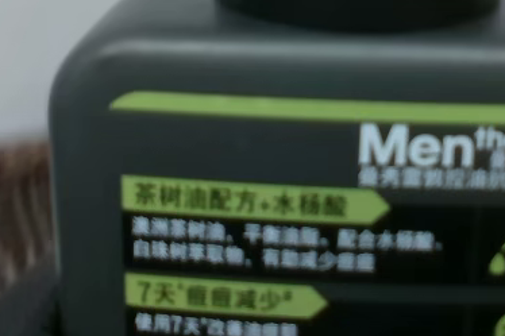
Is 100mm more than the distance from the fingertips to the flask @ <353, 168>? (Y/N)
Y
